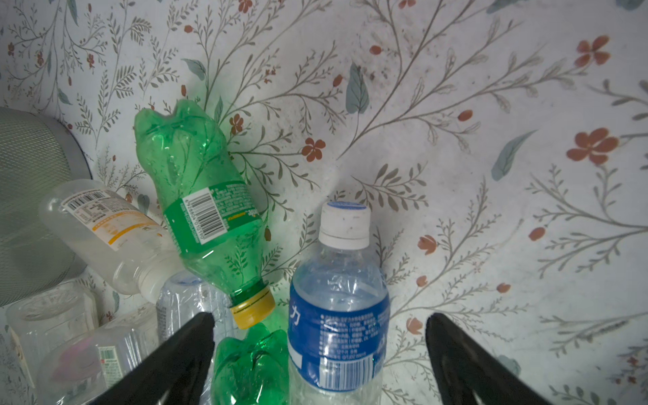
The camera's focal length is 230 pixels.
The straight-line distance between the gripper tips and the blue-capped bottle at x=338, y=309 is 3 centimeters.
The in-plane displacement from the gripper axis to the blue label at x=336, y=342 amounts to 1 centimeter right and 3 centimeters down.
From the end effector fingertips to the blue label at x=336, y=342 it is 3 centimeters.
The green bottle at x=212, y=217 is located 10 centimeters from the end effector's fingertips.
